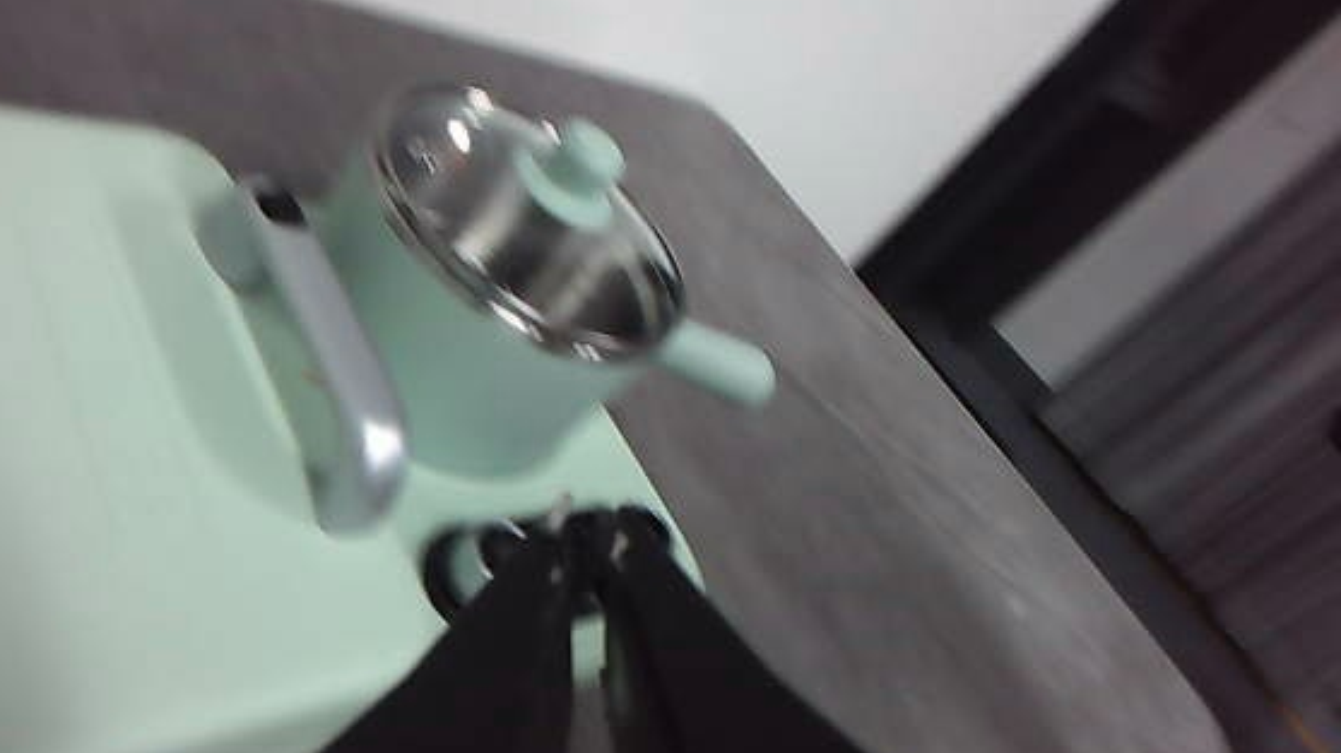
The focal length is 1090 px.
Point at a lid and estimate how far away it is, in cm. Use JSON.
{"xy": [514, 200], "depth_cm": 44.9}
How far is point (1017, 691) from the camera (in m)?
0.712
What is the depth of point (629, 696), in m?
0.098
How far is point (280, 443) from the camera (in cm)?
36.6
